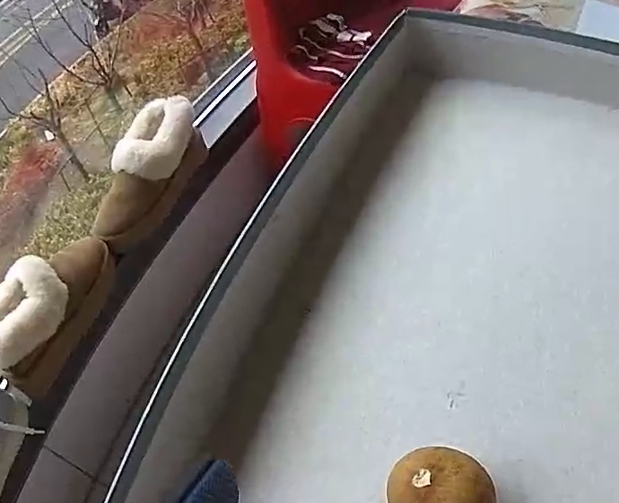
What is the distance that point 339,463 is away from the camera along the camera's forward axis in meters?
0.15

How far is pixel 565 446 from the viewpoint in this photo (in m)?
0.14

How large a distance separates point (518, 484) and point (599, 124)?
0.574ft

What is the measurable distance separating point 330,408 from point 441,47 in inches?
7.27

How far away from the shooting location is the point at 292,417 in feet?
0.55

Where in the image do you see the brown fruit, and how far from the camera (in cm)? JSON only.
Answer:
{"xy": [440, 495], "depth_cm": 11.8}

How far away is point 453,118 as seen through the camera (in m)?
0.24

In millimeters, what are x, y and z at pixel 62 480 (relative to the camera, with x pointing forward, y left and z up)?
(715, 386, -315)

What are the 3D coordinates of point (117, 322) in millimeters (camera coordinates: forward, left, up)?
(814, 301, -100)

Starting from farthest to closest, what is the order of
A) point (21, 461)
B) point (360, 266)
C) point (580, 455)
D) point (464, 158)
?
point (21, 461), point (464, 158), point (360, 266), point (580, 455)

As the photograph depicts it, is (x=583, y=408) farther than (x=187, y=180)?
No

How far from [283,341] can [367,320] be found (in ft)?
0.10

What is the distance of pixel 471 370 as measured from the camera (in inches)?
6.43

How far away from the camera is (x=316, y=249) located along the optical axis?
0.21 m

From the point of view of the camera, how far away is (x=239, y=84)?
106.6 centimetres

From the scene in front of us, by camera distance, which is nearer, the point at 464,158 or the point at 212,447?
the point at 212,447

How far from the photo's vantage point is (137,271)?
84.4cm

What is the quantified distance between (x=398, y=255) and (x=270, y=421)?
0.07 metres
